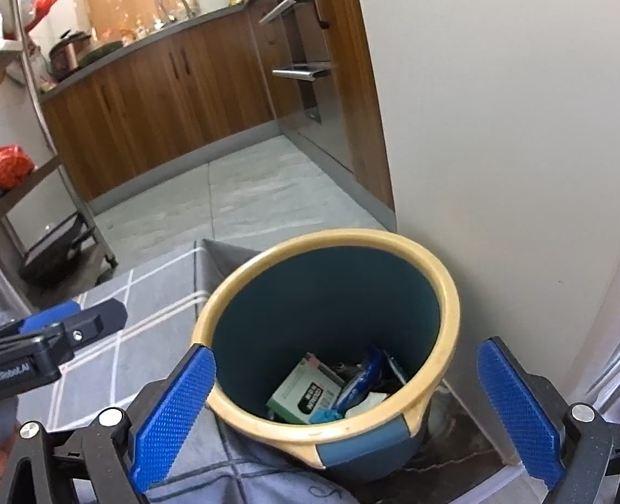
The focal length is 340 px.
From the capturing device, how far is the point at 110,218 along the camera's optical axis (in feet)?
5.151

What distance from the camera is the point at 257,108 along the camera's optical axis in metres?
1.702

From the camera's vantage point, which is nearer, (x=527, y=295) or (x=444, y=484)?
(x=527, y=295)

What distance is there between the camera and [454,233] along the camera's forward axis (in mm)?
304

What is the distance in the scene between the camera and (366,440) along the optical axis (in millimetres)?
200

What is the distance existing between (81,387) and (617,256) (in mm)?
554

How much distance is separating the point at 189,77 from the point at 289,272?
61.12 inches

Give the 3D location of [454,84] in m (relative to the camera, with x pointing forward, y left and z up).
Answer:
(0.214, -0.105, 0.127)

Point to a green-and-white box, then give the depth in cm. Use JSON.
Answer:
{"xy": [305, 391], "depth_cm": 40.1}

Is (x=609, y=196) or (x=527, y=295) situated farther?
(x=527, y=295)

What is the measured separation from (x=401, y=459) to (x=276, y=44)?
4.414 feet

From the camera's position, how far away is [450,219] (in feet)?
0.983

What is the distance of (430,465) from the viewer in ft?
1.214

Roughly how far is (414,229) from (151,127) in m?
1.662

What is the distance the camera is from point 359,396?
0.410 m

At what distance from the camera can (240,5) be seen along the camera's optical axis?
4.433 feet

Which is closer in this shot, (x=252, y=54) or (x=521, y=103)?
(x=521, y=103)

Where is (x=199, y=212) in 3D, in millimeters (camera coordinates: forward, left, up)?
(1261, 434, 154)
